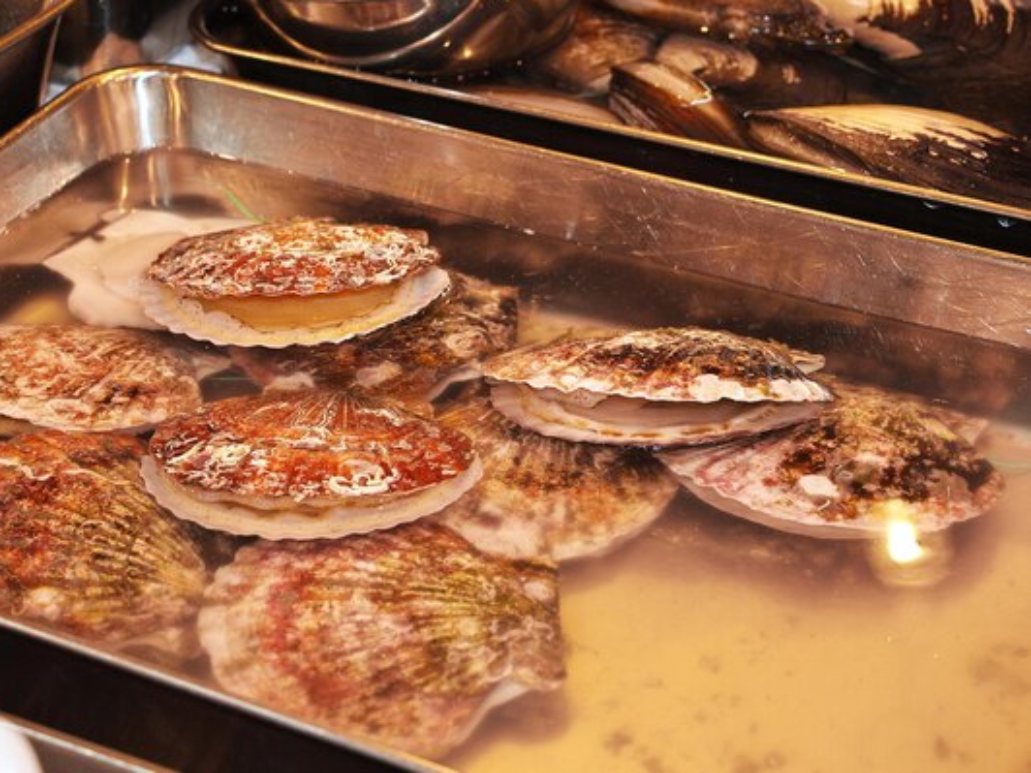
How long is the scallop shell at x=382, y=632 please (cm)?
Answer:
12
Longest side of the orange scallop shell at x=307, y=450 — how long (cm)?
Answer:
11
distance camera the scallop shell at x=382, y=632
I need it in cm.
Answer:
69
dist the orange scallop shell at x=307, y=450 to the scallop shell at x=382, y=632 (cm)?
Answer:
7
